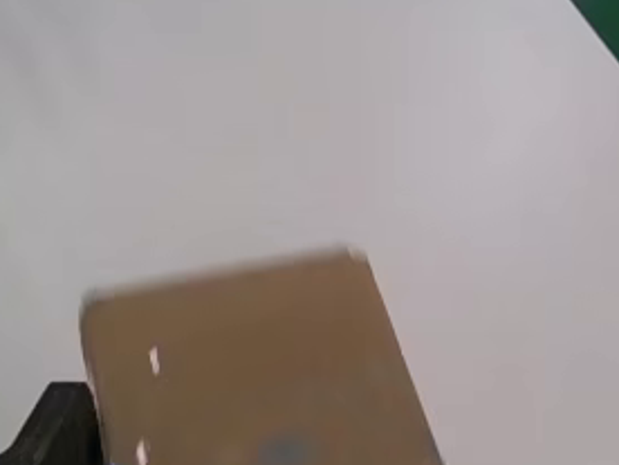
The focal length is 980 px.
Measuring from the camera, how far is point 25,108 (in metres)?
0.51

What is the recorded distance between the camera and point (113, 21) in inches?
21.92

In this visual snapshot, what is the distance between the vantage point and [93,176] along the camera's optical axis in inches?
19.05

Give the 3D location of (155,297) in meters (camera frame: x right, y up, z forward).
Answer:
(-0.028, -0.012, 0.183)

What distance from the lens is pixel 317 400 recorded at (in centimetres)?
17.1

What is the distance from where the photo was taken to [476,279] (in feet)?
1.50

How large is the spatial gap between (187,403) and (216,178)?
12.78 inches

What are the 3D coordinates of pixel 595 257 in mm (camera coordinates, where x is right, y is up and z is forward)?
(138, -12, 469)

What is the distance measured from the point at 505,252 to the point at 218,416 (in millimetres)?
320

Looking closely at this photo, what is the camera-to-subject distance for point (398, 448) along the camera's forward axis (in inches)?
6.52

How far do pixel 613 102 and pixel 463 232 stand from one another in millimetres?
131

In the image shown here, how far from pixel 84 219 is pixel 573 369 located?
23.5 cm

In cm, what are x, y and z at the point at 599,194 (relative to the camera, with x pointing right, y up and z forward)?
(14.7, 1.8, 49.4)

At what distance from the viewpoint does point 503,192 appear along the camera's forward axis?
19.41 inches

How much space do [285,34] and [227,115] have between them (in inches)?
2.74

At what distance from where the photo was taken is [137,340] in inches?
7.00

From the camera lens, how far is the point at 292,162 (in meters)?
0.50

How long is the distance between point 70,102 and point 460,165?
201 millimetres
